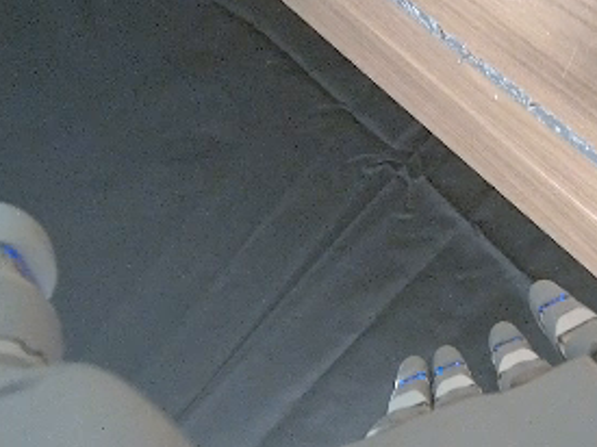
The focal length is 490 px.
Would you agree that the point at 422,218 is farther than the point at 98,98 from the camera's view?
No

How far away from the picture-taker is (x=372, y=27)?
477mm

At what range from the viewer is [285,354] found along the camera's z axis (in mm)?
640

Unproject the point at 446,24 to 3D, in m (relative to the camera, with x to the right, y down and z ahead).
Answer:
(0.099, -0.121, 0.322)

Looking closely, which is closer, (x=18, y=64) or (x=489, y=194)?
(x=489, y=194)

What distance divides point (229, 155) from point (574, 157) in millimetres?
519

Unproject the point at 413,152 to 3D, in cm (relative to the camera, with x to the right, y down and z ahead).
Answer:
(15.0, -8.4, 62.5)

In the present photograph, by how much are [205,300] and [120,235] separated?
16.2 centimetres

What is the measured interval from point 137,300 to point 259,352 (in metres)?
0.193

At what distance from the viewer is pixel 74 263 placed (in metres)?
0.808

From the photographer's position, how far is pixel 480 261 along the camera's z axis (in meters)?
0.556

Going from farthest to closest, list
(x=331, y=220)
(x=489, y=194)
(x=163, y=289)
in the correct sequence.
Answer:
(x=163, y=289)
(x=331, y=220)
(x=489, y=194)

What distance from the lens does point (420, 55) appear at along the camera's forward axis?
416mm

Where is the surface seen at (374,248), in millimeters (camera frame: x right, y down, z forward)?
(99, 29, 620)

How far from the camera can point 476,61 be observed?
0.321 metres

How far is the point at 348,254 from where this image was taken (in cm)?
63.3

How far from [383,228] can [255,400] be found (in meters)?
0.258

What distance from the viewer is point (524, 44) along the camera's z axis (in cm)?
25.0

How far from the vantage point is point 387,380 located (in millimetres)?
576

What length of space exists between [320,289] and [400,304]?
10.8 cm

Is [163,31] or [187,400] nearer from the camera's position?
[187,400]

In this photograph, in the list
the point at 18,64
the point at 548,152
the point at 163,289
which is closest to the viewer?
the point at 548,152

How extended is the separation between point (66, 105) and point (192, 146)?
0.227 metres
